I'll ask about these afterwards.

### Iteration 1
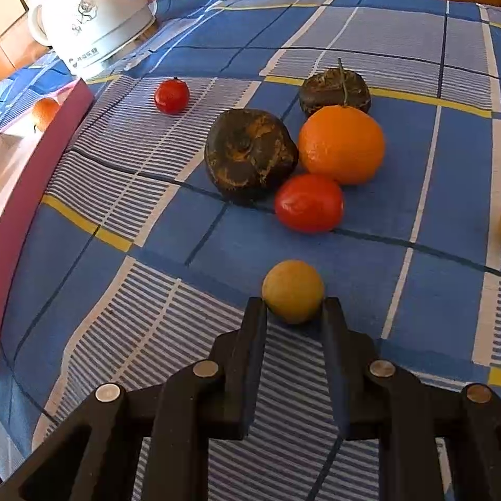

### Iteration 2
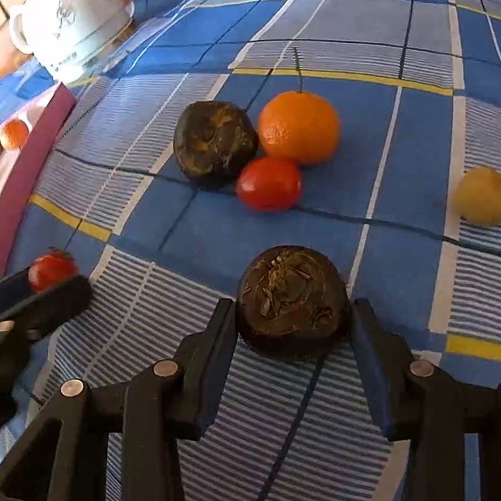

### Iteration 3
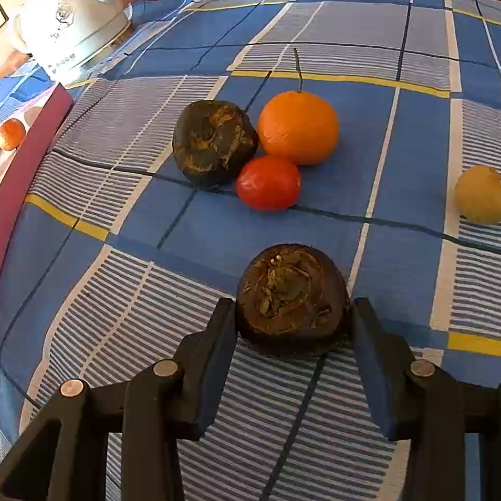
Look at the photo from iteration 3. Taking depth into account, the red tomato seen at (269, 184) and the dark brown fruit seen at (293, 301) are 5.9 centimetres apart.
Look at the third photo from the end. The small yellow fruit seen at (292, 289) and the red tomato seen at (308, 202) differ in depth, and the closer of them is the small yellow fruit.
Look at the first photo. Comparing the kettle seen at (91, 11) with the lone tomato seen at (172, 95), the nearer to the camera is the lone tomato.
